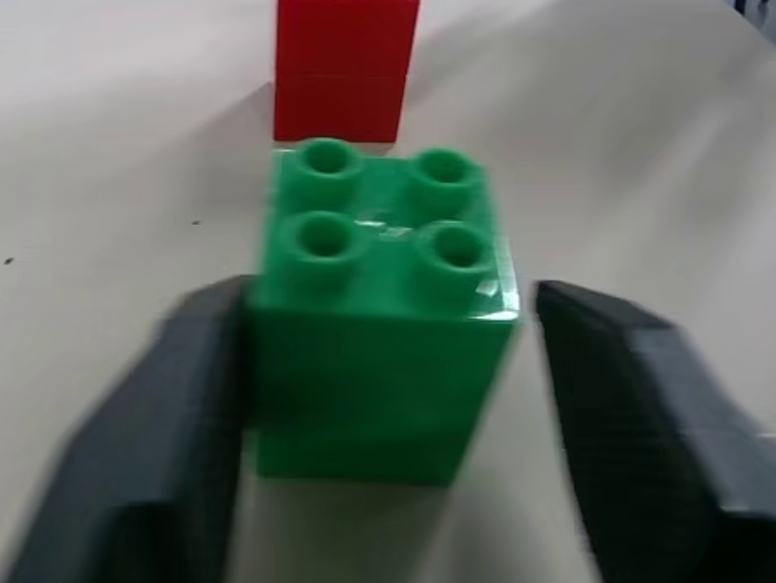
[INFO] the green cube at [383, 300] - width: 32 millimeters.
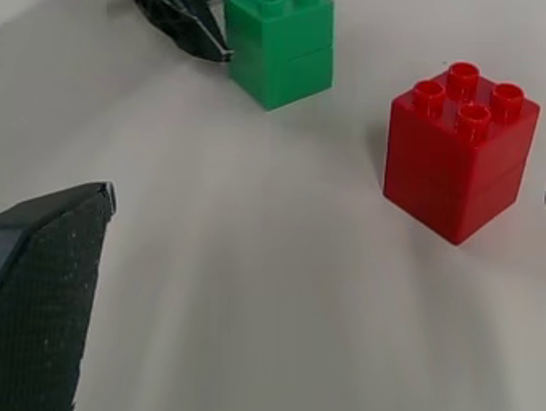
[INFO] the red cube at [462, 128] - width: 41 millimeters.
